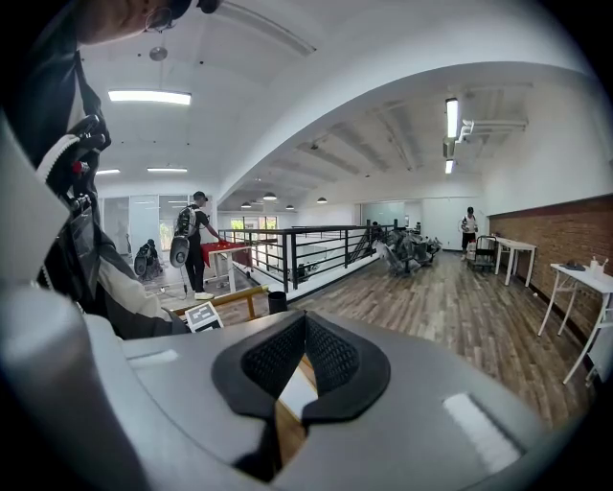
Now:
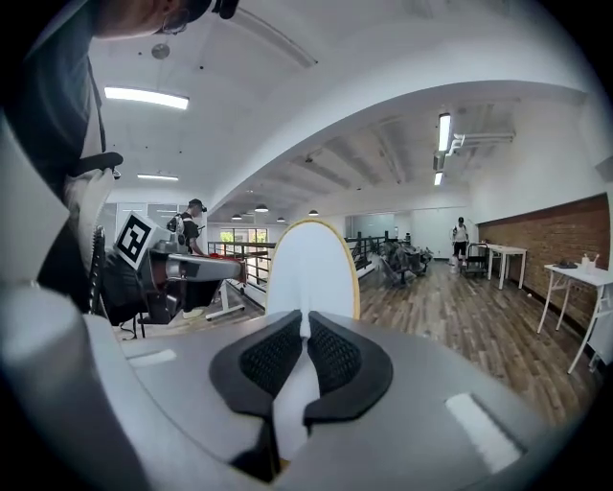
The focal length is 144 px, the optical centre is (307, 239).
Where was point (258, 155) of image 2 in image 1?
[262, 145]
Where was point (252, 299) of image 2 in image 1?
[258, 283]
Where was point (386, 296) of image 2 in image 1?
[388, 284]
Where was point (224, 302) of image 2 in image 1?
[232, 286]
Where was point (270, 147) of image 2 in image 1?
[273, 136]
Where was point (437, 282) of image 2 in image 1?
[442, 273]
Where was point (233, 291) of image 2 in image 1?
[241, 275]
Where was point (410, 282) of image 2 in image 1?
[415, 271]
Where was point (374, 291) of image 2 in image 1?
[377, 278]
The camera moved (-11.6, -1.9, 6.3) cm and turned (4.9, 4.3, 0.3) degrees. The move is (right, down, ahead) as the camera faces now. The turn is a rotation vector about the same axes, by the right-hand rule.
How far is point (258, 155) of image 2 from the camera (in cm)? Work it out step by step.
In image 1: (262, 145)
Lens distortion: too large to triangulate
Depth ≈ 213.4 cm
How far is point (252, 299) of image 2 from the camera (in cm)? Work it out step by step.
In image 1: (258, 283)
Lens distortion: small
With the camera's turn undone = (258, 283) rotated by (-4.9, -4.3, -0.3) degrees = (244, 299)
Shift in x = 244 - 252 = -8 px, too small to triangulate
Depth ≈ 220.8 cm
